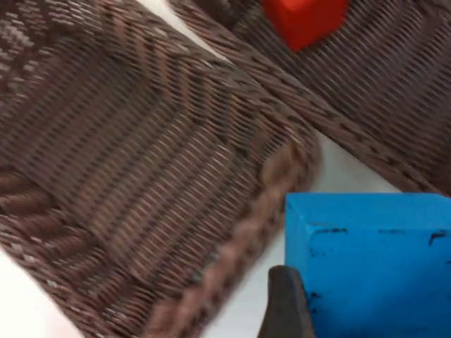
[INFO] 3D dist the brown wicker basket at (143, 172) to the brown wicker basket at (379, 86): 19.6 cm
